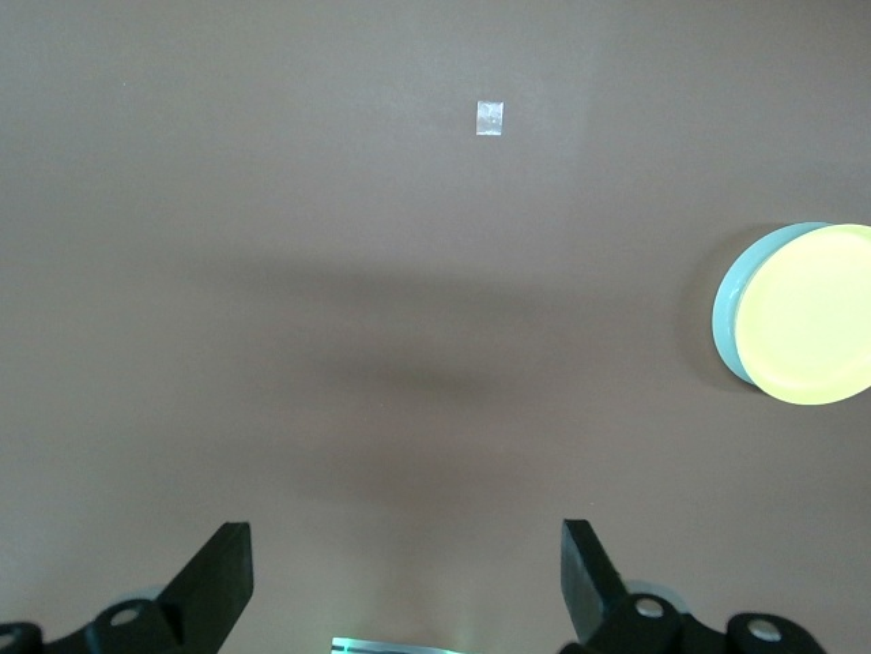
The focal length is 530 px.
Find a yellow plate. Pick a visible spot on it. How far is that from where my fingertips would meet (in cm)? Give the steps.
Where the fingertips would meet: at (406, 532), depth ≈ 16.4 cm
Yellow plate: at (803, 319), depth ≈ 50.4 cm
Forward = object depth - fingertip depth = 50.4 - 16.4 = 34.0 cm
Right of the fingertips ≈ 36.1 cm
Down from the fingertips ≈ -7.5 cm
Distance = √(forward² + right² + down²) = √(34.0² + 36.1² + (-7.5)²) = 50.2 cm
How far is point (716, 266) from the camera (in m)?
0.536
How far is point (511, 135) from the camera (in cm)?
49.7
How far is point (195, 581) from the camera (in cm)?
11.8
